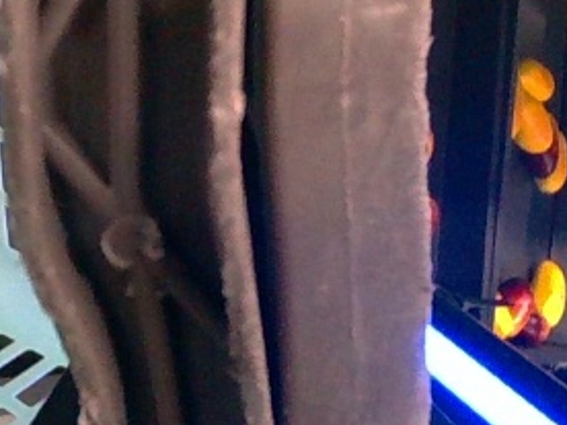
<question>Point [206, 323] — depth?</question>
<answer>It's about 2.8 inches away.</answer>
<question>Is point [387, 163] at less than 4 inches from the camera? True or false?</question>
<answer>true</answer>
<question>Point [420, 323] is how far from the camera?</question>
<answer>The depth is 2.9 inches.</answer>
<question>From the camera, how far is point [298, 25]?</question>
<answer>About 2.7 inches.</answer>
